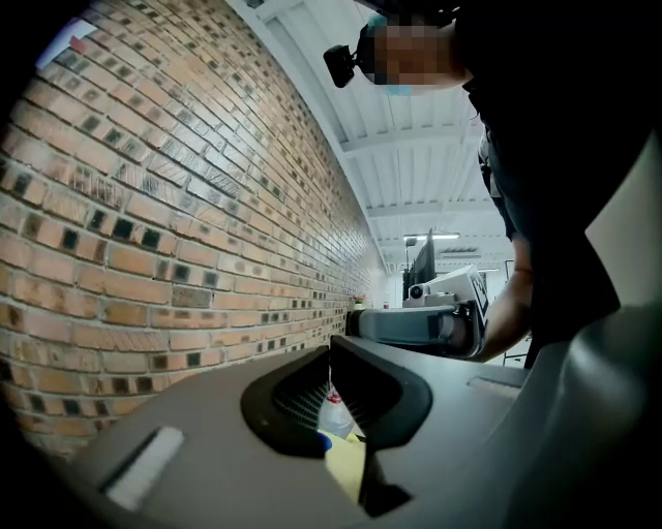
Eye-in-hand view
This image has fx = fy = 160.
[request] What distance separates the spot at pixel (217, 304) from the camera, in cm? Reply in plain English.
[reply] The spot at pixel (217, 304) is at a depth of 41.0 cm.
[request] Can you tell me which is farther away, the spot at pixel (295, 263) or the spot at pixel (258, 334)? Reply in plain English.
[reply] Between the spot at pixel (258, 334) and the spot at pixel (295, 263), the one that lies farther from the camera is the spot at pixel (295, 263).
[request] Estimate the distance between the camera and the spot at pixel (241, 173). I need it in cm. Reply in plain English.
[reply] In this image, the depth of the spot at pixel (241, 173) is roughly 47.9 cm.
[request] How much further away from here is the spot at pixel (189, 226) than the spot at pixel (321, 350), in cm? Reply in plain English.
[reply] The additional distance from the camera to the spot at pixel (189, 226), beyond the spot at pixel (321, 350), is 23.7 cm.
[request] How far away from the viewer does the spot at pixel (237, 237) sit, in cm? Reply in plain English.
[reply] From the lens, the spot at pixel (237, 237) is about 48.6 cm away.
[request] Judging from the image, how far is the spot at pixel (321, 350) from the spot at pixel (258, 334), in cm? Reply in plain English.
[reply] As the crow flies, the spot at pixel (321, 350) to the spot at pixel (258, 334) is 56.4 cm.
[request] Please determine how far apart the spot at pixel (237, 237) and the spot at pixel (295, 263) are. I need it in cm. Reply in plain English.
[reply] The actual distance between the spot at pixel (237, 237) and the spot at pixel (295, 263) is close to 33.5 cm.
